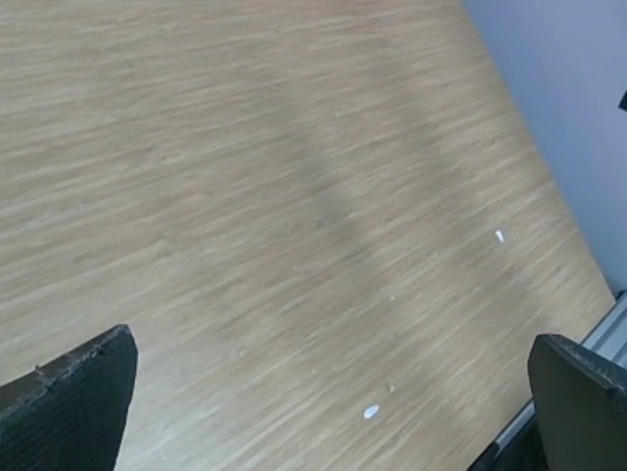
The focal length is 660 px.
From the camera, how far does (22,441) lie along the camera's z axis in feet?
0.315

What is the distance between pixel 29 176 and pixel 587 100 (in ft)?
2.074

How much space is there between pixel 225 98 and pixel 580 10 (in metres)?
0.459

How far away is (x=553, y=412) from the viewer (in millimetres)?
130

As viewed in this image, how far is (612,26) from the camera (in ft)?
2.410

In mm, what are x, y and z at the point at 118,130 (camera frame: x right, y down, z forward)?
(-136, -73, 475)

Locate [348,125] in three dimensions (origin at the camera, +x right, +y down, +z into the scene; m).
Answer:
(0.033, -0.101, 0.618)

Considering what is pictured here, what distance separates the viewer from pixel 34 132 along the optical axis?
0.438 meters

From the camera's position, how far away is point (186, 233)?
18.79 inches

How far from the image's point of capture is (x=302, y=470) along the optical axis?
0.466m

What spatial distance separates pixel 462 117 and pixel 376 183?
0.183 metres

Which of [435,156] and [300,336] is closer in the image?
[300,336]

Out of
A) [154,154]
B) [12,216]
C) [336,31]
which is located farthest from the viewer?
[336,31]

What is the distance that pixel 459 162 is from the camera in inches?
27.70

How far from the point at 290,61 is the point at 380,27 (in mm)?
148

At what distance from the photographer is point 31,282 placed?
403mm

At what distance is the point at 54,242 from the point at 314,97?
0.911 ft

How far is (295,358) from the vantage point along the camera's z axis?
1.628 feet

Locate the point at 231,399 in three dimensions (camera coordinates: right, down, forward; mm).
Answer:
(-56, 112, 454)

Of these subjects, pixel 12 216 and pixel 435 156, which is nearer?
pixel 12 216

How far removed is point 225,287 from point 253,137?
13.5 centimetres

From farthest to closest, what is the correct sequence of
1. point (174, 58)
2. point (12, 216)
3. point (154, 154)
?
point (174, 58) → point (154, 154) → point (12, 216)

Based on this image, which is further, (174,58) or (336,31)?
(336,31)
